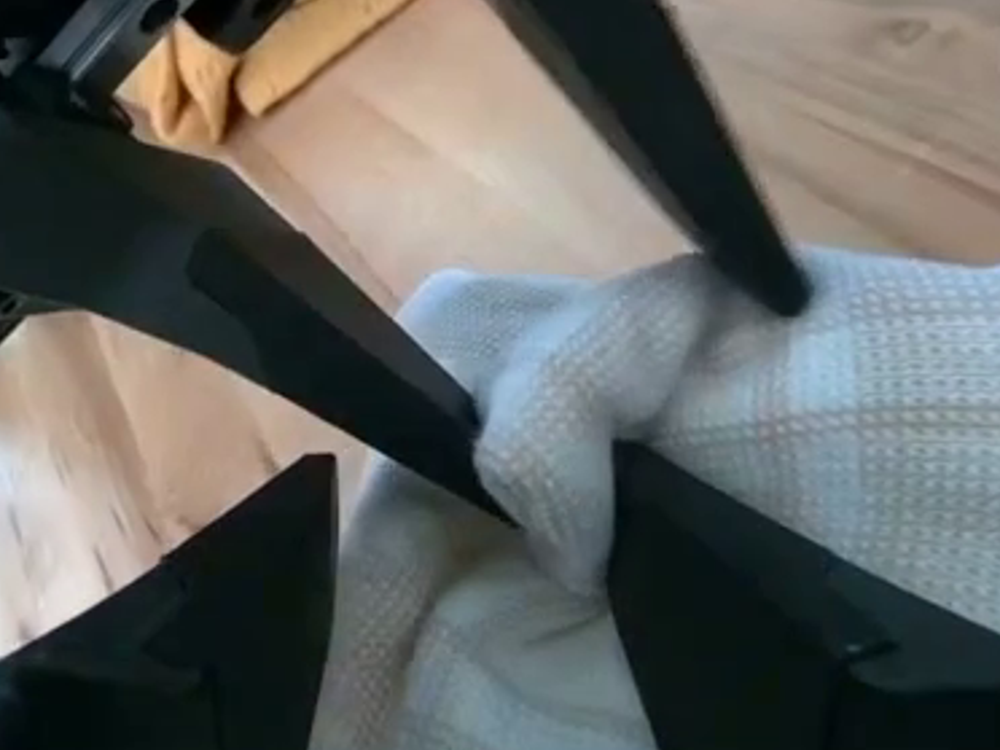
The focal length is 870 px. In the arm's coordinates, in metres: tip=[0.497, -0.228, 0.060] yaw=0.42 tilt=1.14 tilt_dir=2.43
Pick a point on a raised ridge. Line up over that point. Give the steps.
Raised ridge: at (568, 450)
Where the gripper would land: (479, 488)
Error right in the image ≈ 0.013 m
Error up in the image ≈ 0.001 m
Image right, in the arm's axes = (cos(yaw), sin(yaw)) = (cos(0.42), sin(0.42)) = (0.913, 0.408)
Image up, in the arm's axes = (-sin(yaw), cos(yaw)) = (-0.408, 0.913)
Move = error right × image right + error up × image up = 0.013 × (0.913, 0.408) + 0.001 × (-0.408, 0.913) = (0.011, 0.006) m
New position = tip + move = (0.497, -0.228) + (0.011, 0.006) = (0.508, -0.222) m
Length of the move = √(0.011² + 0.006²) = 0.013 m
Lined up before the move (within 0.02 m)? 0.013 < 0.02, so yes
